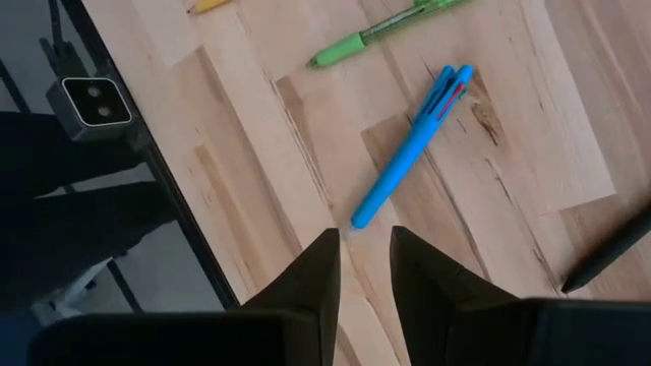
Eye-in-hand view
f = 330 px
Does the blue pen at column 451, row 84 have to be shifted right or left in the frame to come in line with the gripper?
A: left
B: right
A: left
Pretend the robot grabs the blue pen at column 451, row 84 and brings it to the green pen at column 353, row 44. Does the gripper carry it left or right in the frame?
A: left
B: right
A: left
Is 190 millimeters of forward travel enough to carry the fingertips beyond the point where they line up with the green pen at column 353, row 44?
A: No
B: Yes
B: Yes
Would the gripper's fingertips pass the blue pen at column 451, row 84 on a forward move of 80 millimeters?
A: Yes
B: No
B: No
